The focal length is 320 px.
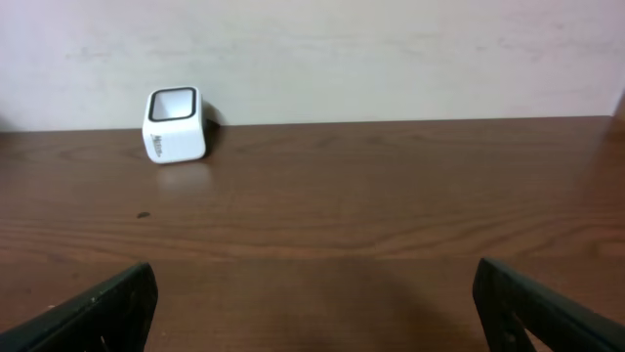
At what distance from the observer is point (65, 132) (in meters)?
0.625

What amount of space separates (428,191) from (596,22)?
41.3 cm

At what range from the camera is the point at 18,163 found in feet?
1.705

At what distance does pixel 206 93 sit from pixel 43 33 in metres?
0.283

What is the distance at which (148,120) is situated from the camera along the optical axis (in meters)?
0.470

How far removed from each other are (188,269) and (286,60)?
0.381 m

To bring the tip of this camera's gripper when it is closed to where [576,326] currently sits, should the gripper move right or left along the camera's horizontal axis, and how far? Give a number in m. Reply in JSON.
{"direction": "right", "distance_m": 0.053}

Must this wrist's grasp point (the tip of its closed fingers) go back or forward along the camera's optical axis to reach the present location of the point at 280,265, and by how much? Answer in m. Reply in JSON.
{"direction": "forward", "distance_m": 0.215}

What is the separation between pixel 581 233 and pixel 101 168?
63.6cm

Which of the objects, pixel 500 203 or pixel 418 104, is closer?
pixel 500 203

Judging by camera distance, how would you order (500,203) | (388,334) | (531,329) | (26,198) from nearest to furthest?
(531,329), (388,334), (500,203), (26,198)

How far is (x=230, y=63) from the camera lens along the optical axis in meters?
0.550

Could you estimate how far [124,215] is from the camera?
387mm

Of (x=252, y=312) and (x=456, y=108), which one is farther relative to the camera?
(x=456, y=108)

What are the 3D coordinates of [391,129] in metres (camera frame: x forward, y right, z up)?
(0.562, 0.144, 0.080)

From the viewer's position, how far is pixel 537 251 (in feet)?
1.009

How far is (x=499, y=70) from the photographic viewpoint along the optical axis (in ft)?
1.775

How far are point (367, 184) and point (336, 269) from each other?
0.497ft

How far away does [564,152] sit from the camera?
1.544ft

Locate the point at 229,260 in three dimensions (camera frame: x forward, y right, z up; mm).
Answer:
(317, -80, -86)

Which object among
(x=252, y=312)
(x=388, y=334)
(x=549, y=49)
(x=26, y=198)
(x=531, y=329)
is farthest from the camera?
(x=549, y=49)

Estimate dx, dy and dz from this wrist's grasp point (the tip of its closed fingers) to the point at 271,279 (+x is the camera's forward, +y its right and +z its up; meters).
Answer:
(0.200, -0.035, -0.062)

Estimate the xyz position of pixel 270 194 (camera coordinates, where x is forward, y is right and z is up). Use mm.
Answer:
(414, -52, -25)

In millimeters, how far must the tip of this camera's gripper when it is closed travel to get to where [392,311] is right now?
196

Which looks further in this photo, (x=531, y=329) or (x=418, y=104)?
(x=418, y=104)

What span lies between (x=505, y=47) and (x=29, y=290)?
0.707 meters

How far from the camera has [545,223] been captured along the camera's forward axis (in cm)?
34.1
